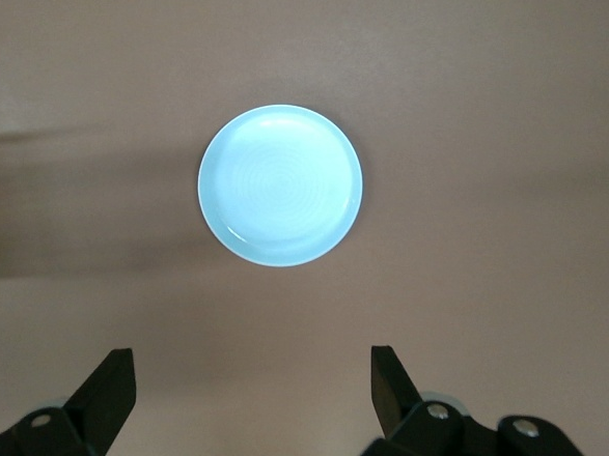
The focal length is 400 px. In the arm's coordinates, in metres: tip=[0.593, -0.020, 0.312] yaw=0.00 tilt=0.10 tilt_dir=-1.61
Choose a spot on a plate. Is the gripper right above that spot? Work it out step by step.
Plate: at (280, 186)
Going straight down, the gripper lands at: (268, 201)
Gap right in the image ~ 0.015 m
Gap up in the image ~ 0.018 m
Image right, in the arm's axes = (cos(yaw), sin(yaw)) = (cos(0.00), sin(0.00)) = (1.000, 0.000)
Image up, in the arm's axes = (-sin(yaw), cos(yaw)) = (0.000, 1.000)
Move = gap right * image right + gap up * image up = 0.015 * (1.000, 0.000) + 0.018 * (0.000, 1.000) = (0.015, 0.018) m
Target = tip + move = (0.593, -0.020) + (0.015, 0.018) = (0.608, -0.002) m
Distance to move = sqrt(0.015**2 + 0.018**2) = 0.023 m
Lined up (within 0.02 m)? 0.023 >= 0.02, so no
